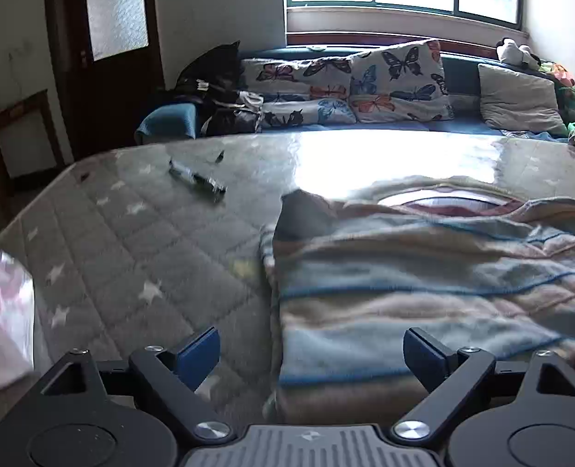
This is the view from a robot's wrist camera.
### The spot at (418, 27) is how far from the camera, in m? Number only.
2.20

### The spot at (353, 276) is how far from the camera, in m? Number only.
0.22

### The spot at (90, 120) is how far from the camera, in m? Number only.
2.23

